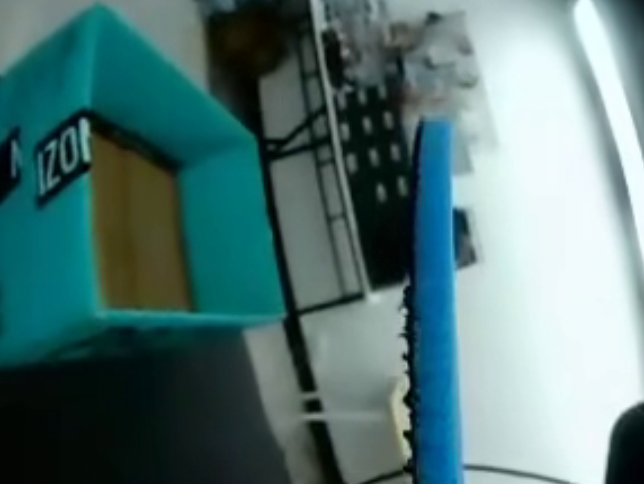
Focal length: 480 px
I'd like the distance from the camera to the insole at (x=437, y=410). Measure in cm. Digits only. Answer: 5.7
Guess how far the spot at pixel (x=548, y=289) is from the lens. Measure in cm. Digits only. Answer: 277.7
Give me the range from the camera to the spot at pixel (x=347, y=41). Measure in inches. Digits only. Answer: 121.7
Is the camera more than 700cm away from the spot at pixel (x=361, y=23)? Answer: nope
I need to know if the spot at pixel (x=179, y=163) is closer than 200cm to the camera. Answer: yep
